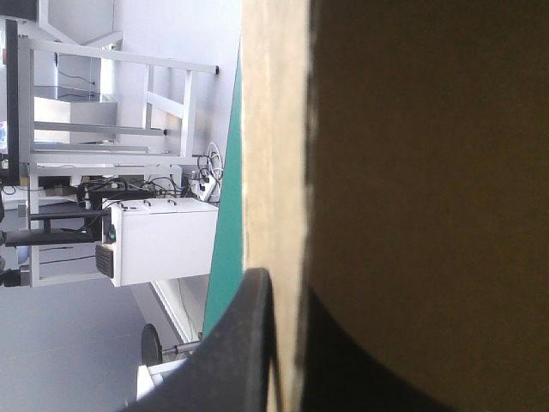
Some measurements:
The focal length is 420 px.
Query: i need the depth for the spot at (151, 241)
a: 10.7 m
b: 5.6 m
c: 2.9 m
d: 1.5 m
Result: c
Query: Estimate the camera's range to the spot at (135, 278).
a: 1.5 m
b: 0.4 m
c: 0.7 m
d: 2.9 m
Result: d
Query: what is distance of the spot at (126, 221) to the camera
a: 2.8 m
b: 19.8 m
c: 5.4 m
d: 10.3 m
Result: a
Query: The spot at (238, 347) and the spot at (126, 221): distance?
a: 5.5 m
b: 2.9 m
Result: b
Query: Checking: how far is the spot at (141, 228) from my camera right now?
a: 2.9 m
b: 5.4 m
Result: a
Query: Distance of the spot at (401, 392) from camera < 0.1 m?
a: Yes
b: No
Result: a
